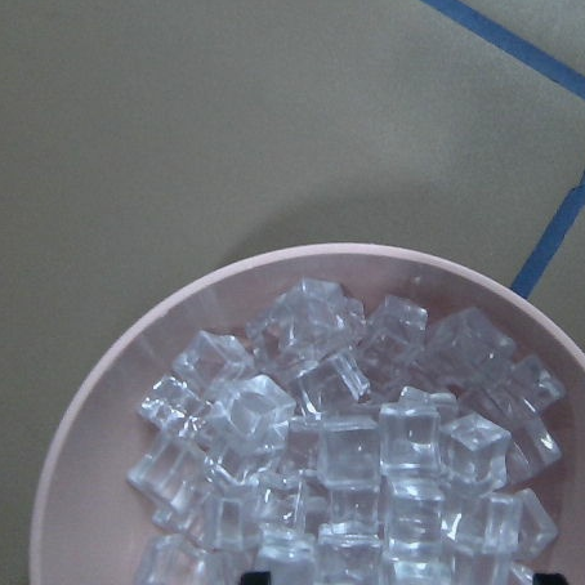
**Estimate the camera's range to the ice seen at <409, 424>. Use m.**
The camera is 0.23 metres from the ice seen at <409, 424>.

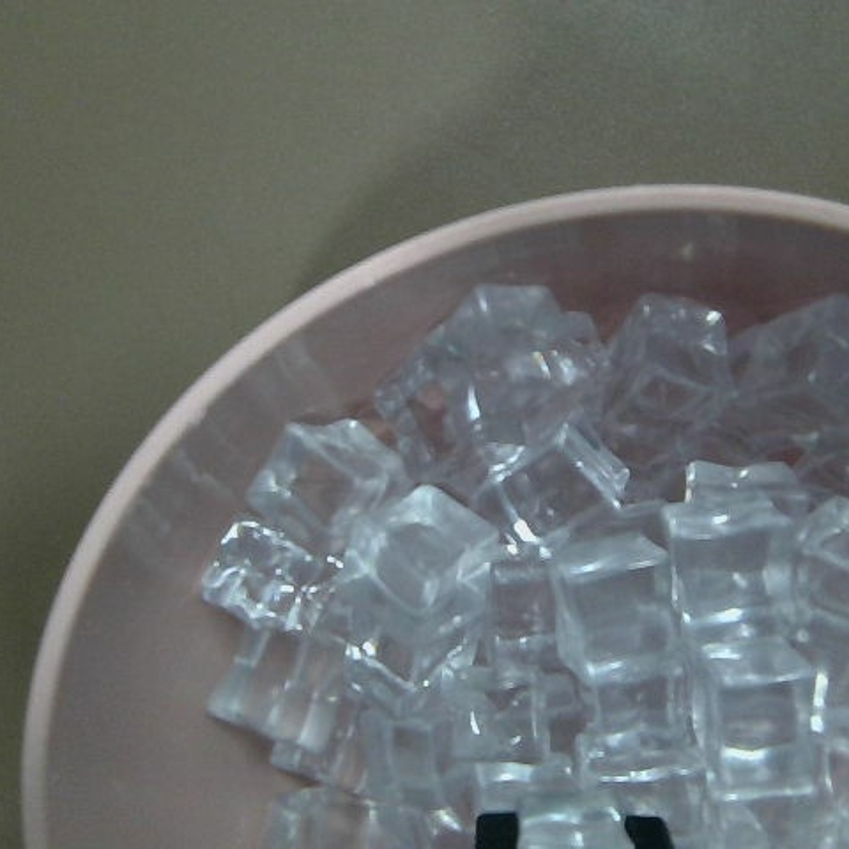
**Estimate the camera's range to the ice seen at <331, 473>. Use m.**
The camera is 0.16 metres from the ice seen at <331, 473>.

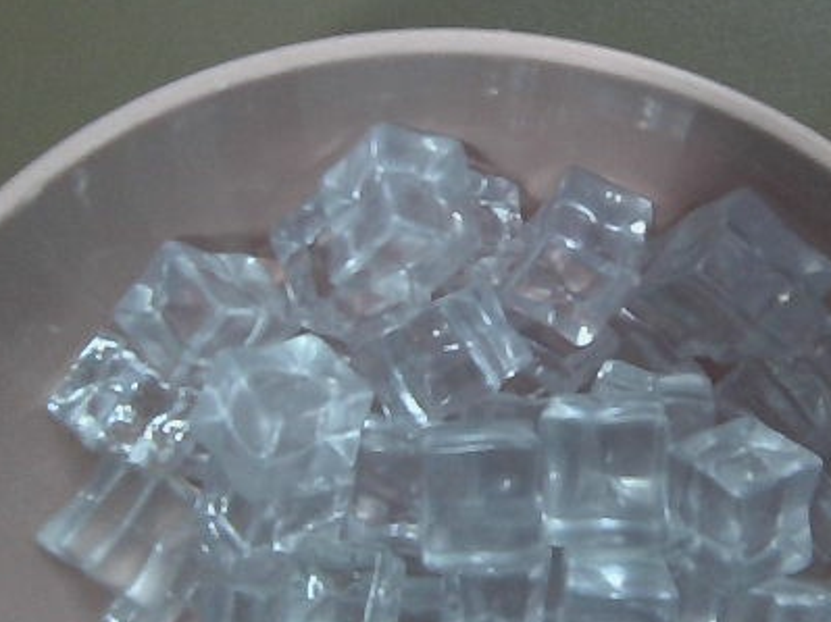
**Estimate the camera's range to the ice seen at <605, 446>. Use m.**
The camera is 0.17 metres from the ice seen at <605, 446>.

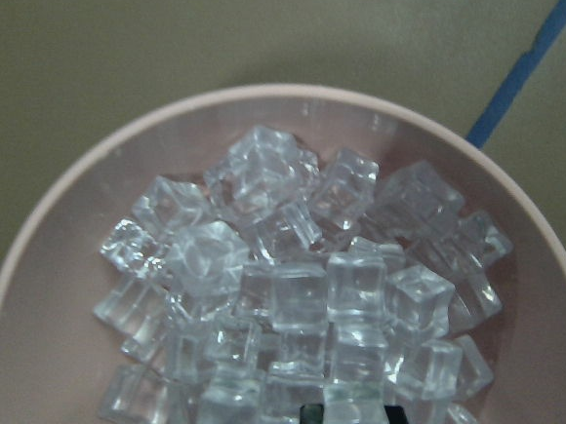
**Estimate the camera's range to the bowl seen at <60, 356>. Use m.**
The camera is 0.18 metres from the bowl seen at <60, 356>.

